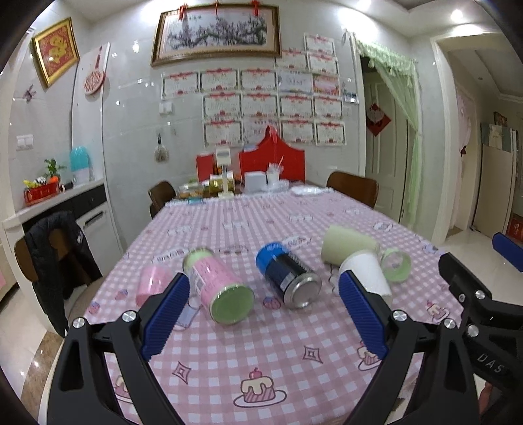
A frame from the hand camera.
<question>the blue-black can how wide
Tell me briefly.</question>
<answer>About 55 millimetres across.</answer>
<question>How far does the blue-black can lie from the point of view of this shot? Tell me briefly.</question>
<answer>The depth is 257 millimetres.</answer>
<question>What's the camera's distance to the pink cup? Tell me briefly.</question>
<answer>I'd say 270 millimetres.</answer>
